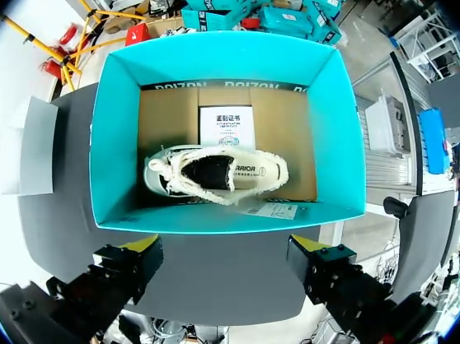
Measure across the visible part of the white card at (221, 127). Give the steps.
Real size ≈ 11.2 cm
Opposite edges: (199, 127), (254, 127)
Apparent size = 254 - 199 = 55 px
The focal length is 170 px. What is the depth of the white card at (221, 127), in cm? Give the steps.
Depth = focal length * real size / apparent size = 170 * 11.2 / 55 = 34.6 cm
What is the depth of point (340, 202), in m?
0.26
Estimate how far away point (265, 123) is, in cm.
34.6
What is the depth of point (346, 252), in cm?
7.1
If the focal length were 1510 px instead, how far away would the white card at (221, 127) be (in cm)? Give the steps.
Depth = focal length * real size / apparent size = 1510 * 11.2 / 55 = 307.5 cm
